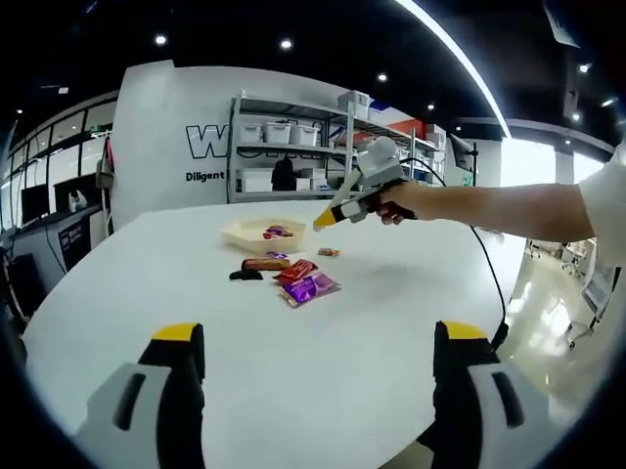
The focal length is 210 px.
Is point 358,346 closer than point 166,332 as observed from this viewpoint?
No

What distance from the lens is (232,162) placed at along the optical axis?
1.903m

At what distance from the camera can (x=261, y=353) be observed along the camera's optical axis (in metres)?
0.176

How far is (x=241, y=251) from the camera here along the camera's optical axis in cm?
42.8

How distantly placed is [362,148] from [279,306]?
10.223 feet

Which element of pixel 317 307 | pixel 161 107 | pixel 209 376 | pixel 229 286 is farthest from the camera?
pixel 161 107

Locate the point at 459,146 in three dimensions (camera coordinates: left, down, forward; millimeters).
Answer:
(-1470, -917, 1618)

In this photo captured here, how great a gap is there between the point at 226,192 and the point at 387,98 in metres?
3.543

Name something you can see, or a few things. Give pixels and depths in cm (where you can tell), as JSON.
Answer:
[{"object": "white table", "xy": [372, 322], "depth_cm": 23.1}, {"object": "cream container", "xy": [256, 235]}, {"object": "snack packets", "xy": [293, 275], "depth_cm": 31.6}]

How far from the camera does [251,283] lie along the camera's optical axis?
12.08 inches

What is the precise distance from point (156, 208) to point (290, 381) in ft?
9.020

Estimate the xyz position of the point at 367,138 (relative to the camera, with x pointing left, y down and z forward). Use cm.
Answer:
(-87.7, -168.4, 325.8)

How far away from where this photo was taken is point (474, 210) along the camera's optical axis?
0.242 m

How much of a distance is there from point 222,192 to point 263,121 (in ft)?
3.671

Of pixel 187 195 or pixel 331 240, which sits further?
pixel 187 195

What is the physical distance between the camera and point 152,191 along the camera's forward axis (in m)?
1.915

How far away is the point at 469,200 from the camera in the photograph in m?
0.246

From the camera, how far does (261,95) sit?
233.4 centimetres
